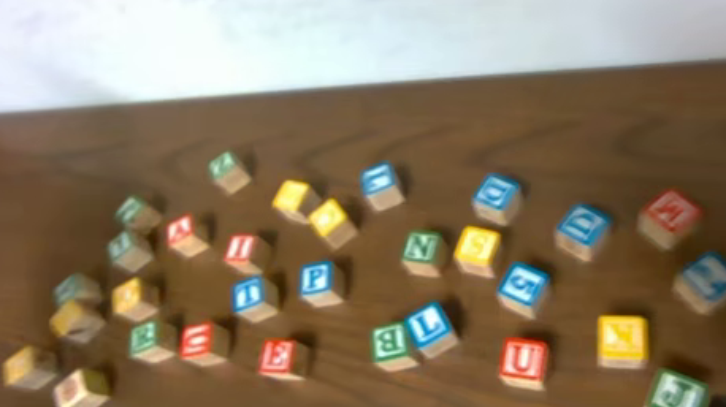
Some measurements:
how wide is the yellow-faced cube at (x=477, y=251), more than 0.08 m? (yes/no)
Answer: no
